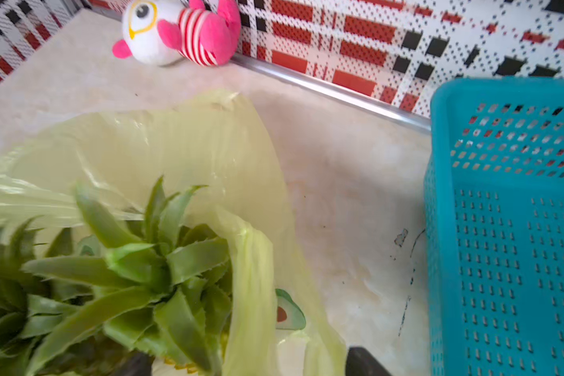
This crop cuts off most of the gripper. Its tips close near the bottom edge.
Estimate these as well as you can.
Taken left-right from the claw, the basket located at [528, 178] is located 32.4 cm right.
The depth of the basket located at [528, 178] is 31.1 cm.
